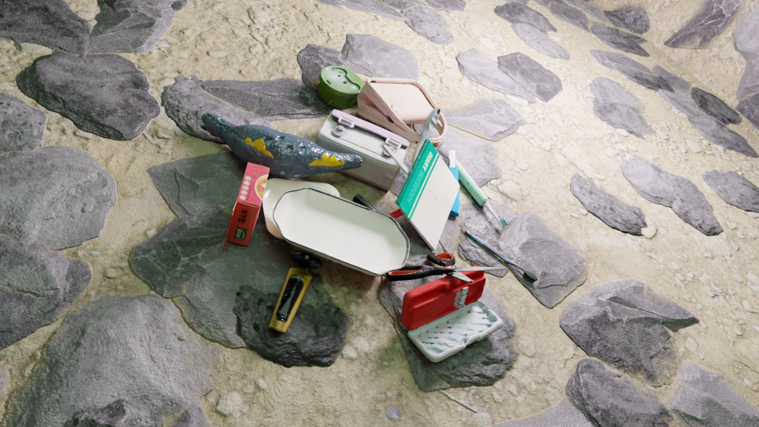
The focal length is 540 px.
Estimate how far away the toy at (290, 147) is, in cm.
112.9
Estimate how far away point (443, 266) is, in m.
1.022
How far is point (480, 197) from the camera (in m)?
1.308
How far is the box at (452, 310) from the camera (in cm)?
100.5
